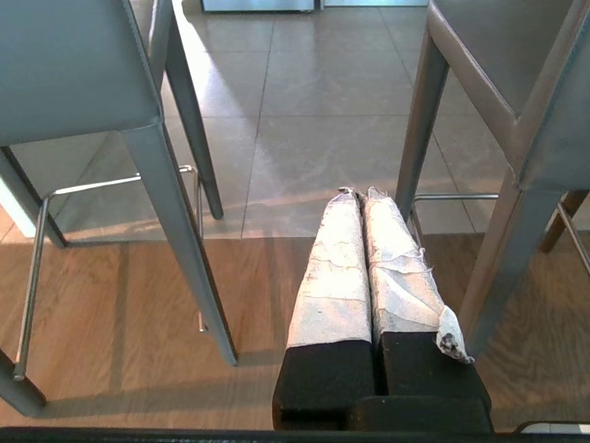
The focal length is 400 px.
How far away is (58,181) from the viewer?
1.145 m

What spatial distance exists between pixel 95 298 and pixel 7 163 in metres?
0.323

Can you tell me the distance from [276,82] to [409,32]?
2.767 feet

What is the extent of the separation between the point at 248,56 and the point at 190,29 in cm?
48.8

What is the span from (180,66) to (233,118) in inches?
27.50

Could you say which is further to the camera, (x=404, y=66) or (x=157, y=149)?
(x=404, y=66)

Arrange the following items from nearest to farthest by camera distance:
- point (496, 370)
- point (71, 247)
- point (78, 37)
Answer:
point (78, 37), point (496, 370), point (71, 247)

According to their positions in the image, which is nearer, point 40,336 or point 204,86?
point 40,336

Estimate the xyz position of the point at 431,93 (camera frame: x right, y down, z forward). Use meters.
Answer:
(0.228, -0.213, 0.650)

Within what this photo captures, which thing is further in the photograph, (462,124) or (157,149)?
(462,124)

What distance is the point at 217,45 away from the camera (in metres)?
1.927

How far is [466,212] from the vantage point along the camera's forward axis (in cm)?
103.7

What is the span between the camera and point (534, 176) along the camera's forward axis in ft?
1.031

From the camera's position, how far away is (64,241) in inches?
39.59

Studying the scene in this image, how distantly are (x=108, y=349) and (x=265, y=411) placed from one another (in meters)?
0.344

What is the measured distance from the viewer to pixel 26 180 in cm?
87.7

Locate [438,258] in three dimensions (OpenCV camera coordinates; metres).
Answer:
(0.346, 0.089, 0.935)

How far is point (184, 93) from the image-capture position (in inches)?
30.70

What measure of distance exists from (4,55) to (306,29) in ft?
6.290

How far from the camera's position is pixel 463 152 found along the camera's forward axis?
1.229m

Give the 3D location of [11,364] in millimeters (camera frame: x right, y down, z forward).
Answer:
(-447, 227, 655)

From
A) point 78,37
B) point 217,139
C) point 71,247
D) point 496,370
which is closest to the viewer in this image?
point 78,37

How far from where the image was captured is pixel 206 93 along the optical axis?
5.200 ft
